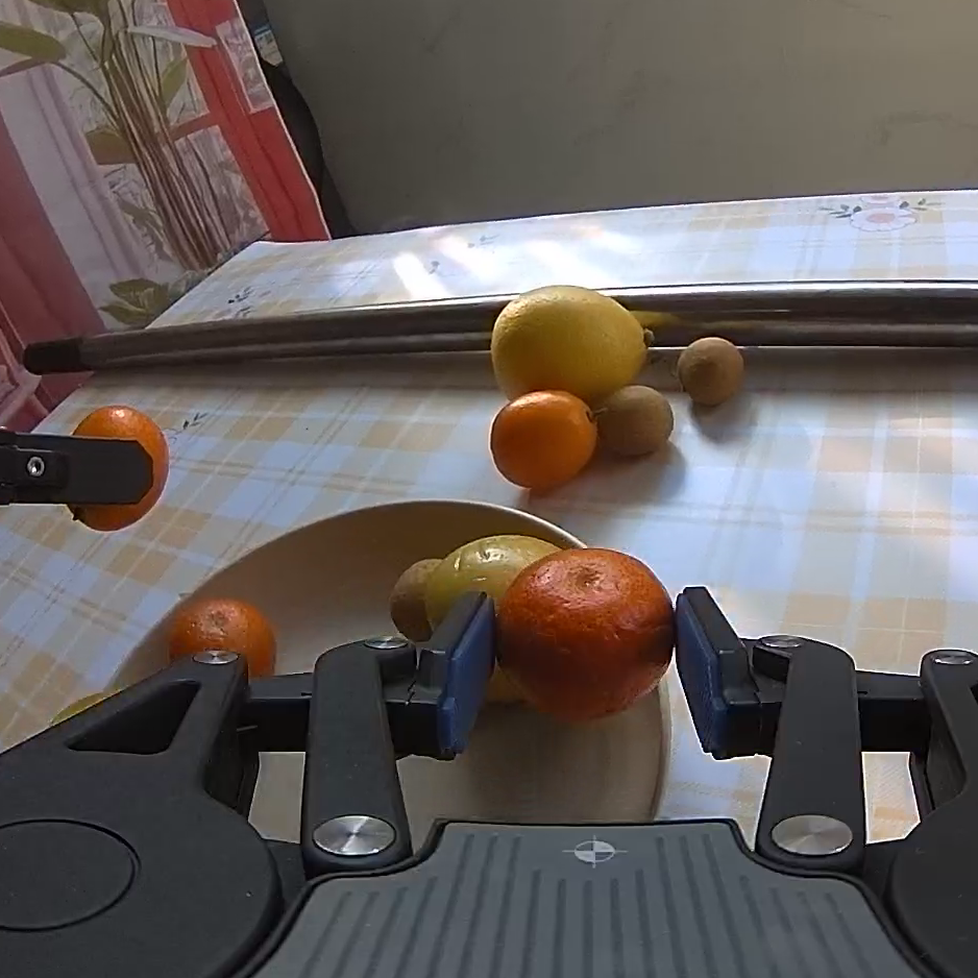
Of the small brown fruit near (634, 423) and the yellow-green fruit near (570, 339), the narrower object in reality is the small brown fruit.
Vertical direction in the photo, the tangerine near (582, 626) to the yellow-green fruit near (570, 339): up.
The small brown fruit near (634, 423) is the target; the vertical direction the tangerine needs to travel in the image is up.
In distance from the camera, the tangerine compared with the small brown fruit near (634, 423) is closer.
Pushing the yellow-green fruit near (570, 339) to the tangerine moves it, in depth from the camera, closer
